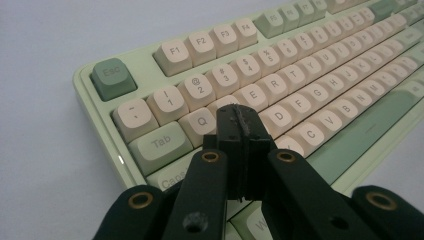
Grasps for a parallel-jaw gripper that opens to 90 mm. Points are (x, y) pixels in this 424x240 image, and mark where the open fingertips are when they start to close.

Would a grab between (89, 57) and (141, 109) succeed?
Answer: No

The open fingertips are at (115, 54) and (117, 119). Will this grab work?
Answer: No

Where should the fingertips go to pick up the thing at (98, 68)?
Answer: [[75, 95], [147, 68]]

